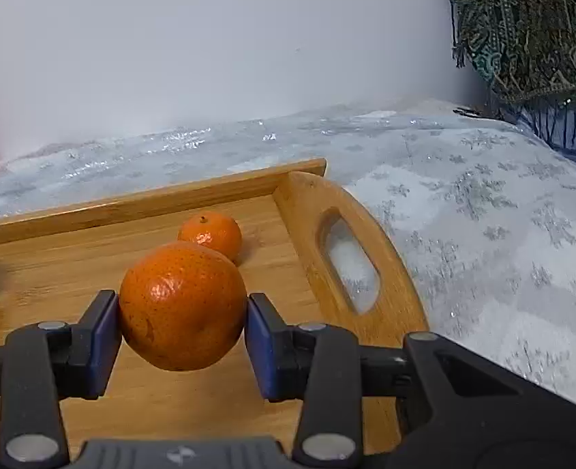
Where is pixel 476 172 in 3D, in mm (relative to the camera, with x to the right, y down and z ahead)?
(157, -47, 396)

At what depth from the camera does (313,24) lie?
2.118 ft

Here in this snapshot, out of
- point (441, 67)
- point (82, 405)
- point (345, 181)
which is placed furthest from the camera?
point (441, 67)

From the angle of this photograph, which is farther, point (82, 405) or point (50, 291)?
point (50, 291)

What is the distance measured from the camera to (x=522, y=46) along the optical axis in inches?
20.79

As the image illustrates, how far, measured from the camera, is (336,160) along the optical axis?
1.484ft

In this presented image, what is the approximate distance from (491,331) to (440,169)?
19.9 centimetres

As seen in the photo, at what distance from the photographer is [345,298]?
0.811ft

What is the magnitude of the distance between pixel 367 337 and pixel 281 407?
4.7 centimetres

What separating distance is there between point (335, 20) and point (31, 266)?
52.0 centimetres

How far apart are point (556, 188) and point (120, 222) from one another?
33.6 centimetres

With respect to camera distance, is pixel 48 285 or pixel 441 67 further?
pixel 441 67

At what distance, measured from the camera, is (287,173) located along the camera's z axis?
36.0cm

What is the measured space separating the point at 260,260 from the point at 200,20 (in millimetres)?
444

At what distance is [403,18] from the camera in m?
0.662

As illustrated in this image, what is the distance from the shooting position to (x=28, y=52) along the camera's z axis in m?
0.589

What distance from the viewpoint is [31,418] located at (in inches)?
2.41

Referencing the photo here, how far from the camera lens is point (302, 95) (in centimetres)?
69.0

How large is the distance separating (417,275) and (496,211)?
100mm

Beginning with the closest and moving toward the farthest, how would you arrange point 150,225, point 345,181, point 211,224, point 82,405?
point 82,405, point 211,224, point 150,225, point 345,181

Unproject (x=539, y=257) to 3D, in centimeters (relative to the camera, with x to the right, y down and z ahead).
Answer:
(15.7, 1.8, 28.7)

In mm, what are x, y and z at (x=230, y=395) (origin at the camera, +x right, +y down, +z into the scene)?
(-23, 70, 211)
